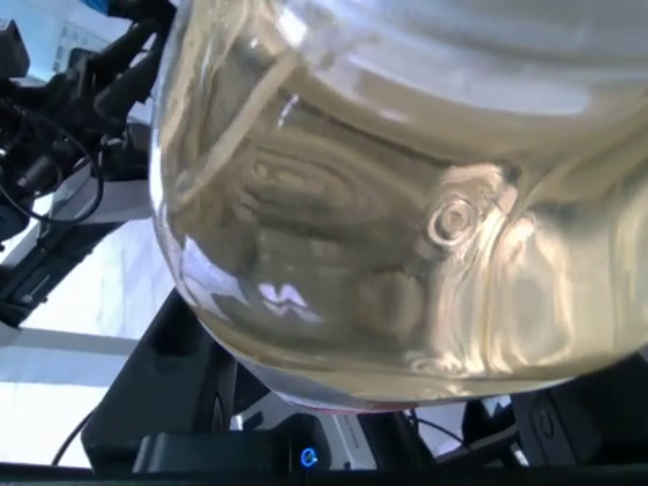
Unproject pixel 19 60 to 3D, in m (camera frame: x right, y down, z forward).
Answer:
(-0.283, -0.170, 0.403)

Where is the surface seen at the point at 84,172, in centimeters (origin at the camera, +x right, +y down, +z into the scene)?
(-25.0, -7.4, 45.6)

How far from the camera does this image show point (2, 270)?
0.513 m

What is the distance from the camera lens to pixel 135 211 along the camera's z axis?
0.490 metres

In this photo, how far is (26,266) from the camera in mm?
509

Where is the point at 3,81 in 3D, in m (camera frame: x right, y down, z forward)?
(-0.301, -0.152, 0.407)

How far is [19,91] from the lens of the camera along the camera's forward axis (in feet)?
1.353

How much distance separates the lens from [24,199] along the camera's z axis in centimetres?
44.4

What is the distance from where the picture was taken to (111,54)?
1.498ft

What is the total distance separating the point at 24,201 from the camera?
44.6 centimetres

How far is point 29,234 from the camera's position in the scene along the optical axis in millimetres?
500

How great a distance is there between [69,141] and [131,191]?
0.253 ft

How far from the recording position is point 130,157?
0.463 m
